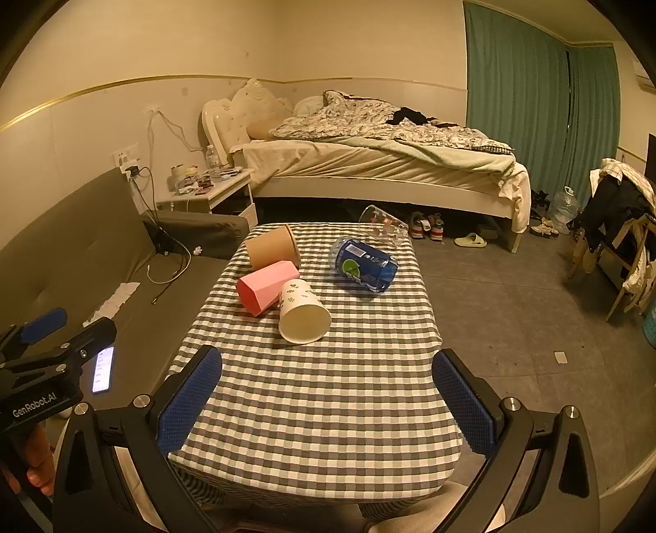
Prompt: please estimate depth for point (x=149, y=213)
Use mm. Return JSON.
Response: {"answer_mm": 934}

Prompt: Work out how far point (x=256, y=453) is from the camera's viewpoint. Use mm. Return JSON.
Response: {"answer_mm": 226}

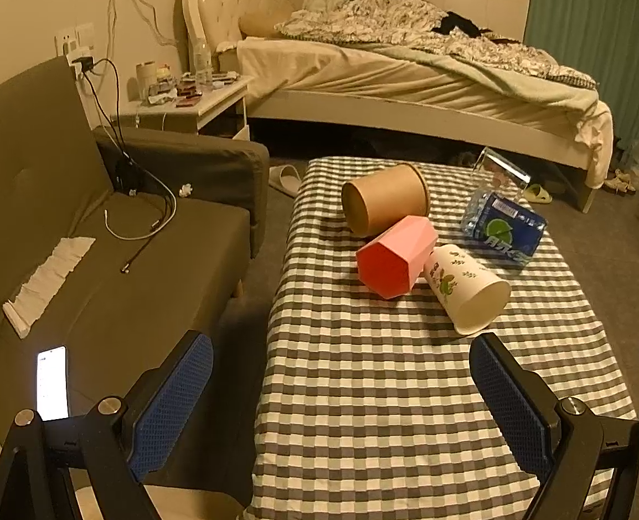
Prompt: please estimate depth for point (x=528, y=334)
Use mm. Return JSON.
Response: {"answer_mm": 325}

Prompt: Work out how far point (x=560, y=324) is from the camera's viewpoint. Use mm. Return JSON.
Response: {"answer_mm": 330}

